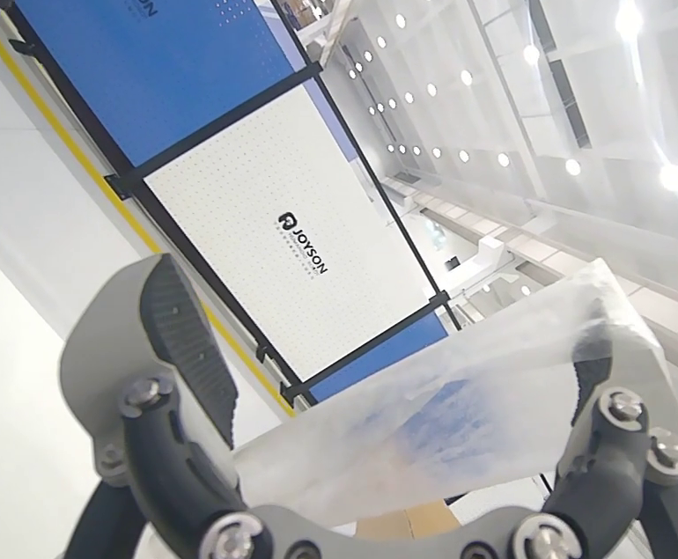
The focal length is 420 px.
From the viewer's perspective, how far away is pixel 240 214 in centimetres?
230.0

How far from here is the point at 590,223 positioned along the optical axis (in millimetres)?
9810

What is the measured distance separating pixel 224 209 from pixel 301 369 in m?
1.050

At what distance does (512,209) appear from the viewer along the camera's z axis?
12171 mm

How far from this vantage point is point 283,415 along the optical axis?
2475 mm

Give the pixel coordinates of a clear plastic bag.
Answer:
(470,408)

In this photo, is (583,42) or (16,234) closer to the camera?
(16,234)

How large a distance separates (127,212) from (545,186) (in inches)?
430.74

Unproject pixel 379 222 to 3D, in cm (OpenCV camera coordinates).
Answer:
(23.5, -32.4, 236.7)

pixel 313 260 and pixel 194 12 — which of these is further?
pixel 313 260

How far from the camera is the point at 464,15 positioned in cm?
965.7

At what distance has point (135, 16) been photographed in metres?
1.944

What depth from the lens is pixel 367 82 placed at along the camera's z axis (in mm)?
12731

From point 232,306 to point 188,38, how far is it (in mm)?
1372

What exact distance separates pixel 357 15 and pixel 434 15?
291.2 centimetres

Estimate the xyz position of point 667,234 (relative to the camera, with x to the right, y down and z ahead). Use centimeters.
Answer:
(705.8, -95.5, 815.4)

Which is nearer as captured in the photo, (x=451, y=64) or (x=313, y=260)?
(x=313, y=260)

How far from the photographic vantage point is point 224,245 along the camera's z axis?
2.351 m
